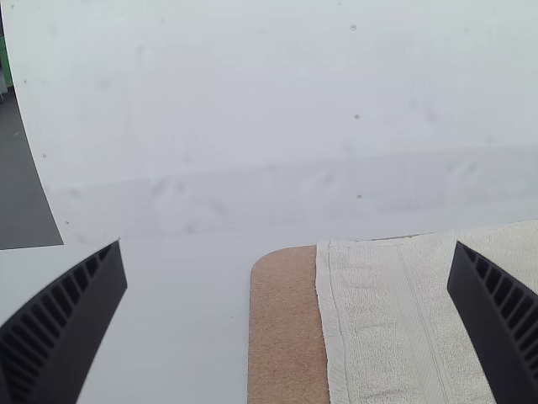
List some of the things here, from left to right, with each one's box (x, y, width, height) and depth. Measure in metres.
brown cork board: [248, 246, 82, 158]; 0.345 m
white towel: [316, 222, 222, 182]; 0.356 m

